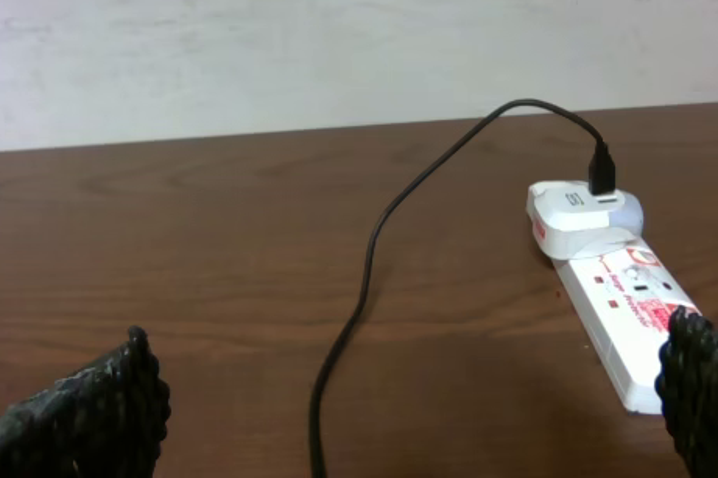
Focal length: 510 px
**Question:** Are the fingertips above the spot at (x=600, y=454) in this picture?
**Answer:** Yes.

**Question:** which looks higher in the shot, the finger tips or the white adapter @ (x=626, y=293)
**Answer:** The white adapter @ (x=626, y=293).

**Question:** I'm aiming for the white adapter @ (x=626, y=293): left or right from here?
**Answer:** Right.

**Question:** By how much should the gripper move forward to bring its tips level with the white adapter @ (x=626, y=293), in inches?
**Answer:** 7 inches.

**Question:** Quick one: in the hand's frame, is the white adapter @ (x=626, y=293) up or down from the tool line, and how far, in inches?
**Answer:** Down: 4 inches.

